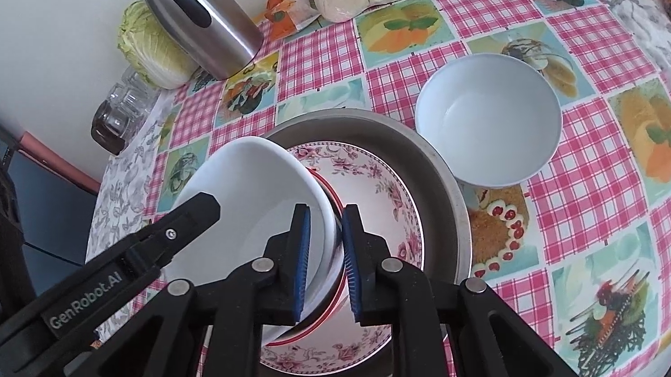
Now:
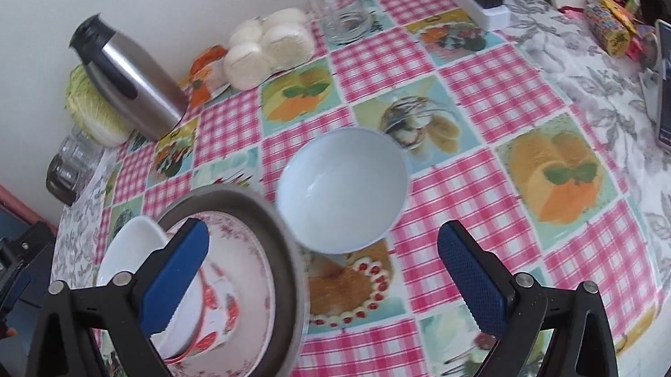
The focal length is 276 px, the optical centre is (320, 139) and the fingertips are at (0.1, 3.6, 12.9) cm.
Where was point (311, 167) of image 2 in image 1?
[447, 92]
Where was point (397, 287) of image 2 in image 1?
[533, 234]
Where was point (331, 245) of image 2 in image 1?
[479, 179]
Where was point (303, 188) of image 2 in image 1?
[439, 115]
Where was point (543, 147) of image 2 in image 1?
[644, 105]
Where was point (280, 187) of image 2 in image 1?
[416, 112]
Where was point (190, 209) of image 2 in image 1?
[295, 139]
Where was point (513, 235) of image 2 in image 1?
[628, 186]
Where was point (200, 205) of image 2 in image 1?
[310, 134]
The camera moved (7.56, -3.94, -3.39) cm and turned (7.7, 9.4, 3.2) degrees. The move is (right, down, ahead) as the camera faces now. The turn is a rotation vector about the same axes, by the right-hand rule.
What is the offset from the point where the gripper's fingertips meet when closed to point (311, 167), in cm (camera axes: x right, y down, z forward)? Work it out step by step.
In image 1: (447, 92)
Lens distortion: too large to triangulate
Estimated depth ≈ 26.2 cm
Right of the camera = (x − centre x) × depth / focal length = (311 − 320) × 26.2 / 276 = -0.9 cm
Down from the camera = (y − centre y) × depth / focal length = (167 − 139) × 26.2 / 276 = 2.7 cm
Offset = (right, down, depth) − fingertips = (-0.9, 2.7, 26.2) − (0.1, 3.6, 12.9) = (-1.0, -0.9, 13.3) cm
Would the fingertips close on that exact spot? no
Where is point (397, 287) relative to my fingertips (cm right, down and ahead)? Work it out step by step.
In image 1: (533, 234)
Lens distortion: too large to triangulate
Estimated depth ≈ 20.5 cm
Right of the camera ≈ 6.6 cm
Down from the camera ≈ 12.6 cm
Offset = (right, down, depth) − fingertips = (6.6, 12.6, 20.5) − (0.1, 3.6, 12.9) = (6.5, 9.0, 7.6) cm
Would the fingertips close on that exact spot? no
